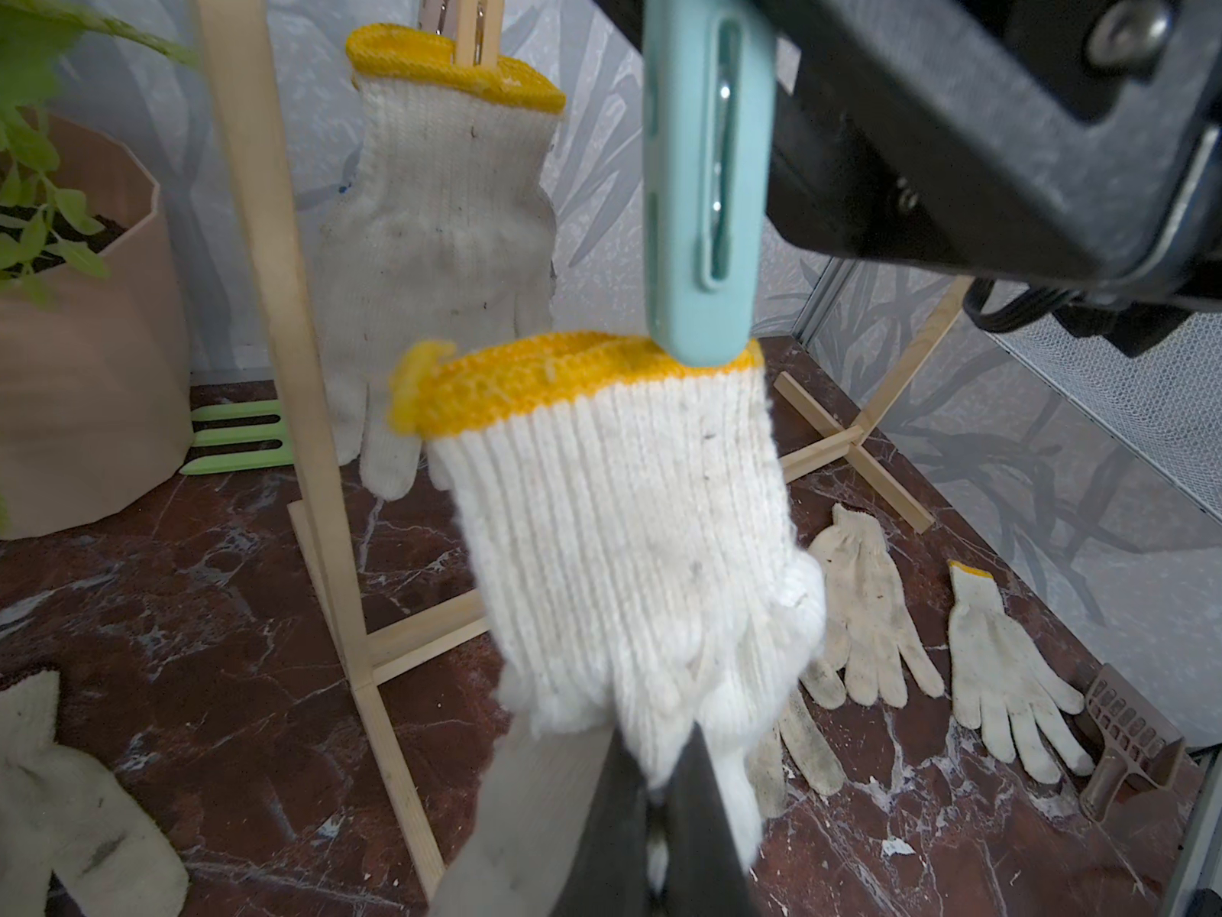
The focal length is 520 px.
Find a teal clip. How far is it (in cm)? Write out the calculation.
Position in the image: (704, 182)
Endpoints: (644, 183), (767, 183)
Span in pixels = 767 - 644 = 123 px
Physical span: about 1.6 cm
Distance = focal length * physical span / span in pixels = 520 * 1.6 / 123 = 6.8 cm
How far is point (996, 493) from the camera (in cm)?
73.5
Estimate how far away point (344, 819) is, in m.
0.292
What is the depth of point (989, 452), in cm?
73.3
